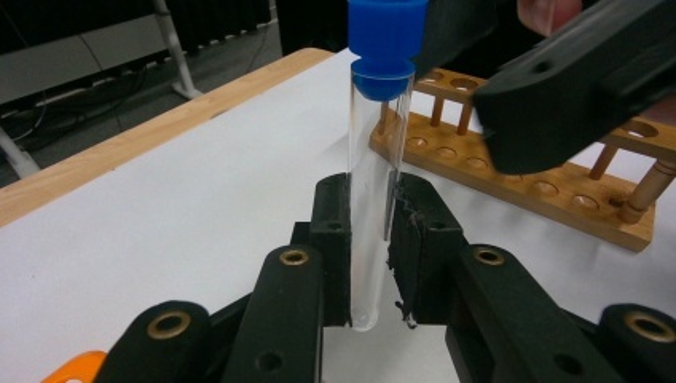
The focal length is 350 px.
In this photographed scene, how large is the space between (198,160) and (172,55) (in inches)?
59.51

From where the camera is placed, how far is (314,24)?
1333 millimetres

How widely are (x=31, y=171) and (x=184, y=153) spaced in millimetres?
1381

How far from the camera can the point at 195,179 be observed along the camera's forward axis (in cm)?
33.4

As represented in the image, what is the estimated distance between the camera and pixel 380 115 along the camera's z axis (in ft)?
0.227

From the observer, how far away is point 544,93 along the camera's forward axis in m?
0.074

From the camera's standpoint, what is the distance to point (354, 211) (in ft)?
0.273

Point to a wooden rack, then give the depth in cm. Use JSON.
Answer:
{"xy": [550, 192], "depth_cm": 29.1}

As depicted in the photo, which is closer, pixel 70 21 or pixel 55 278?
pixel 55 278

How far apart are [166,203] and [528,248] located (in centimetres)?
30.7

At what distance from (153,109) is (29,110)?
583 mm

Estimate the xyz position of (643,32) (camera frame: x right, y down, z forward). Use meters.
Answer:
(0.064, -0.033, 0.072)

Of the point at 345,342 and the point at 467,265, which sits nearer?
the point at 467,265

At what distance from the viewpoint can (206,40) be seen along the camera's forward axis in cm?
214.5

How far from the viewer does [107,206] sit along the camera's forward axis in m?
0.311

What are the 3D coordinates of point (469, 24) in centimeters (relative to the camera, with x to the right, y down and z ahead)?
(4.1, -5.2, 10.7)

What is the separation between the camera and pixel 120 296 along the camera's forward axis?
0.801 feet

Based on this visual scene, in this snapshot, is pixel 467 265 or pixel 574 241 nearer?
pixel 467 265
